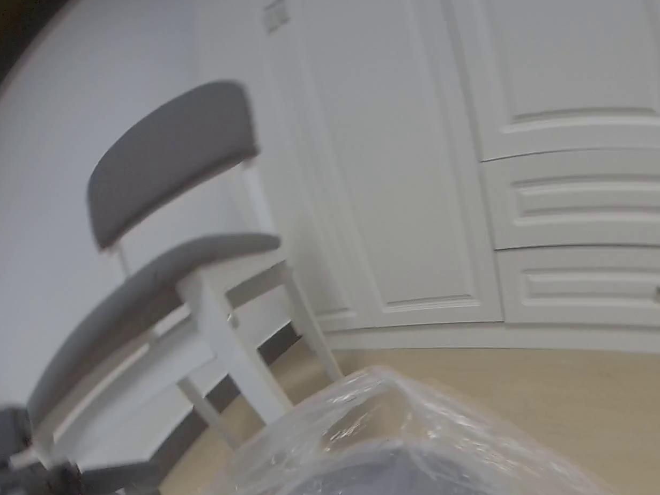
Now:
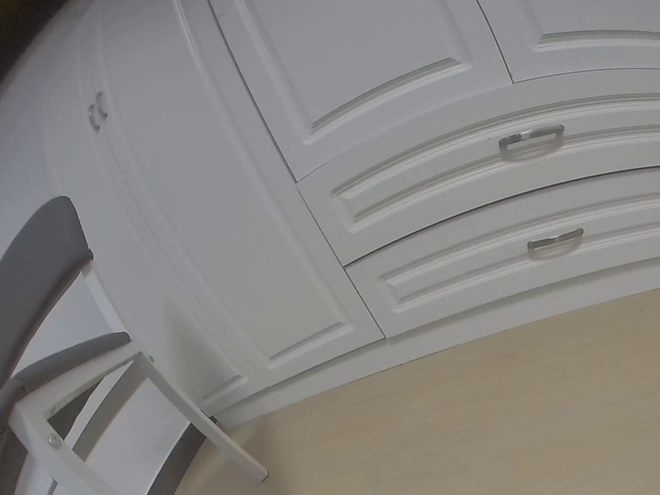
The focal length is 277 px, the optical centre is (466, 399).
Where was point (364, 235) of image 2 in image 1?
[524, 230]
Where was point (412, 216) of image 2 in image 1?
[572, 231]
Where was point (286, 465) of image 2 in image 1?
[379, 402]
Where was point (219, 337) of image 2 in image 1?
[344, 268]
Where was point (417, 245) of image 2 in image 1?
[567, 256]
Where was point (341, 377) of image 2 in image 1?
[446, 341]
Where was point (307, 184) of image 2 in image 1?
[489, 168]
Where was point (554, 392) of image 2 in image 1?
[642, 420]
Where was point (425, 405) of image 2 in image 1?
[527, 392]
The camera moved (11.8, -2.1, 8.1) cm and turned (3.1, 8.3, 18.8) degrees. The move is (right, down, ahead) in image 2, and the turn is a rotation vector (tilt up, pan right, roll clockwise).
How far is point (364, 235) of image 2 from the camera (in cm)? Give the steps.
Match in image 1: (524, 230)
Lens distortion: too large to triangulate
Depth by eye ≈ 44.3 cm
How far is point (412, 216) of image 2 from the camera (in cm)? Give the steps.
Match in image 1: (572, 231)
Lens distortion: too large to triangulate
Depth by eye ≈ 42.5 cm
